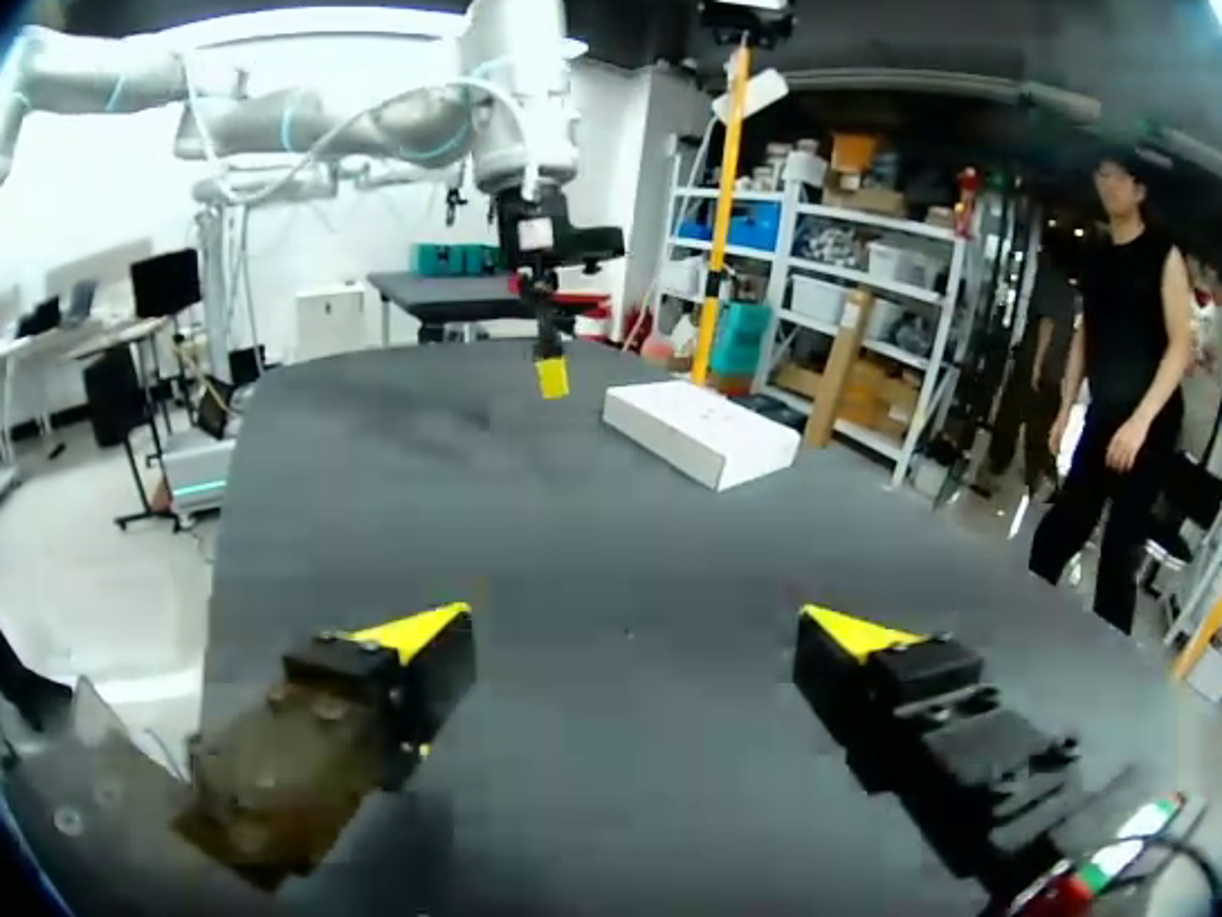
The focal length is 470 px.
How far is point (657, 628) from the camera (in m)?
0.296
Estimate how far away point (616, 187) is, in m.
3.441
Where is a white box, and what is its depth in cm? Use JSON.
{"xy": [719, 441], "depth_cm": 48.9}
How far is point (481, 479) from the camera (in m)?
0.442
